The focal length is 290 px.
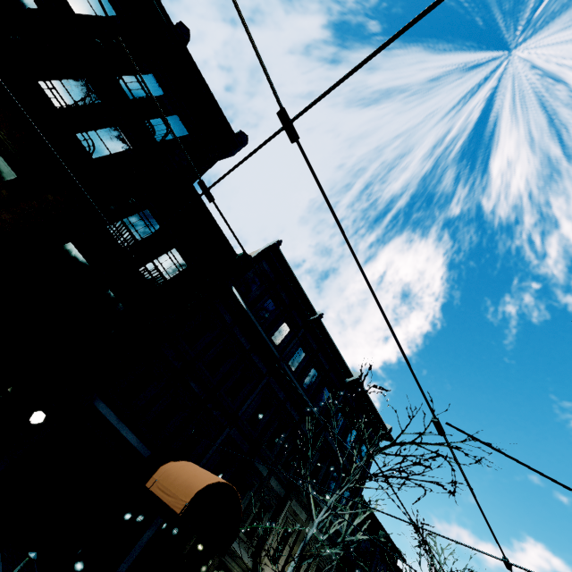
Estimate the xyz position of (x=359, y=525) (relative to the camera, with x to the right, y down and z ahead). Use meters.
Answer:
(4.50, 14.58, 17.44)

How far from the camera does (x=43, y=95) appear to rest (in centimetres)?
899

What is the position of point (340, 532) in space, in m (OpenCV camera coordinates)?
(2.93, 13.14, 15.27)

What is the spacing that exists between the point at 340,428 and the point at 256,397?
6710mm

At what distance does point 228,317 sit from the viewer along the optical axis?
13461mm

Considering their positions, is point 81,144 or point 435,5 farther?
point 81,144

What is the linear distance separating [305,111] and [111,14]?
15.6 metres

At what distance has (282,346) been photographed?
1573cm

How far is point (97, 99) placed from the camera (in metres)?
9.98

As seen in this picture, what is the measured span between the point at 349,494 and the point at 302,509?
4313 mm

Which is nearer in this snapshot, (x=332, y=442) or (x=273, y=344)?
(x=273, y=344)

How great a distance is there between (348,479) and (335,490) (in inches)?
307

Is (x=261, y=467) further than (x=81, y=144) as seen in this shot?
Yes

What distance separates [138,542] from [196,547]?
239cm

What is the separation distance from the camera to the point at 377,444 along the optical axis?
19.5 meters

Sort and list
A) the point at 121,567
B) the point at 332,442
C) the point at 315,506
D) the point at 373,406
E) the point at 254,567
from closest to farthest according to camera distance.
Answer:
the point at 121,567, the point at 254,567, the point at 315,506, the point at 332,442, the point at 373,406

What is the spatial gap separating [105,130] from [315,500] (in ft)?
62.6

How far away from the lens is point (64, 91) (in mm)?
10094

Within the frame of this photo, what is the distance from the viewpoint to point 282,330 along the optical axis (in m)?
15.9

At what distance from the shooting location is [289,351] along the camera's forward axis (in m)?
15.7

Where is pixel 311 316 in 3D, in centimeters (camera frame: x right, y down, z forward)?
(153, 185, 1712)

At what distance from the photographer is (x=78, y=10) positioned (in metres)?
10.9

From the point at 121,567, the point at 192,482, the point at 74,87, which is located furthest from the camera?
the point at 74,87
